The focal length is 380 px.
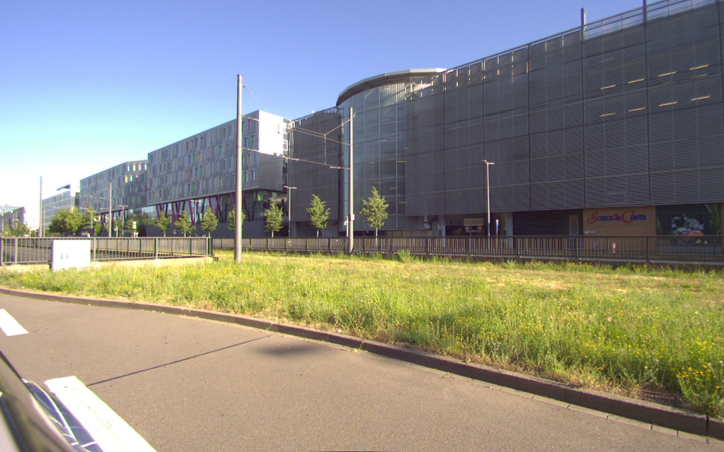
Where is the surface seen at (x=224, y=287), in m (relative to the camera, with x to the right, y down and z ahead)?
(-3.41, 1.57, 9.72)

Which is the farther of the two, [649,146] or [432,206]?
[432,206]

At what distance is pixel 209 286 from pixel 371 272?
7.16m

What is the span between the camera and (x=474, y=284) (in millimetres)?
9366

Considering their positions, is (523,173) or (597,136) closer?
(597,136)

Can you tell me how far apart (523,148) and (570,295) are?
3912cm

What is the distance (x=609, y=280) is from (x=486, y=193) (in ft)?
119

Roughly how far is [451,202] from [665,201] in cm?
2154

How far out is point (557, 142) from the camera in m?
40.8

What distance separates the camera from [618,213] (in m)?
37.6

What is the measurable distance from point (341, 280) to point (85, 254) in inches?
425

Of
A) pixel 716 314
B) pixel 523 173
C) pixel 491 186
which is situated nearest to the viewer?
pixel 716 314

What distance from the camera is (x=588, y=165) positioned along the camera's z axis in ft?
128

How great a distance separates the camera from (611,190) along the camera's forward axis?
37.5 metres

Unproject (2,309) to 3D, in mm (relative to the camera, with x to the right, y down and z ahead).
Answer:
(-7579, 1760, 8056)

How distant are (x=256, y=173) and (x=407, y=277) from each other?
70458 millimetres

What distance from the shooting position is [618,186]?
3714cm

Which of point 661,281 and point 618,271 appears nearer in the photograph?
point 661,281

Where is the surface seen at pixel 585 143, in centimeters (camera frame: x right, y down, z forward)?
(2378, -821, 3915)

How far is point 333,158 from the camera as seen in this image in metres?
63.5

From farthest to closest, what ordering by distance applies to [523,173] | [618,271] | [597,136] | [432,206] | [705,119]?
[432,206] → [523,173] → [597,136] → [705,119] → [618,271]

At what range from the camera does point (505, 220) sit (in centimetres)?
4843

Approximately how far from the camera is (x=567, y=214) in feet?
144
